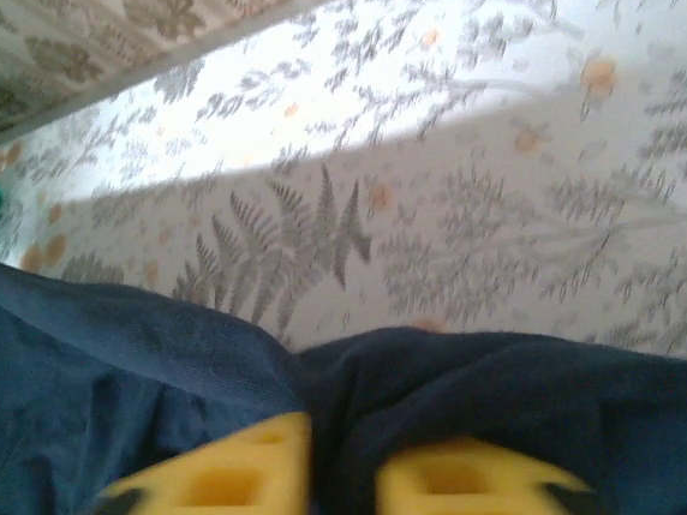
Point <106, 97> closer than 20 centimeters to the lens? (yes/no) No
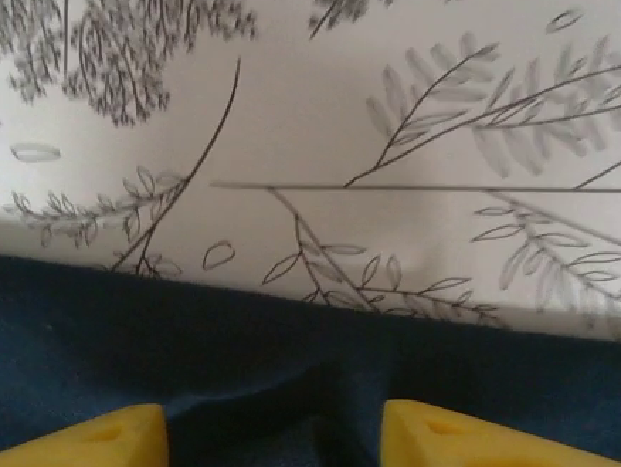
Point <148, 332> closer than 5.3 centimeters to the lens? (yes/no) No
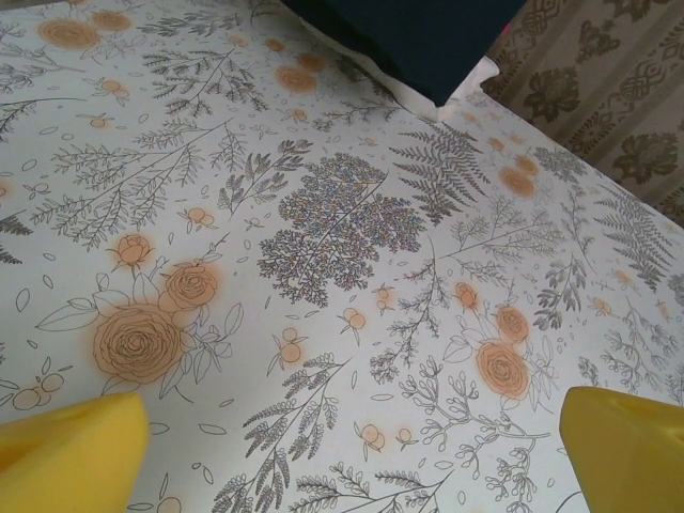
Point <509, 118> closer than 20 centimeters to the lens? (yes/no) No
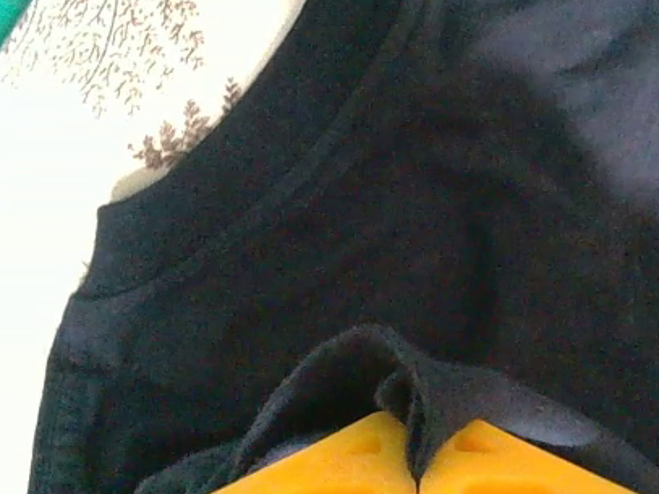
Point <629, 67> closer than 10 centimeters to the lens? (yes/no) No
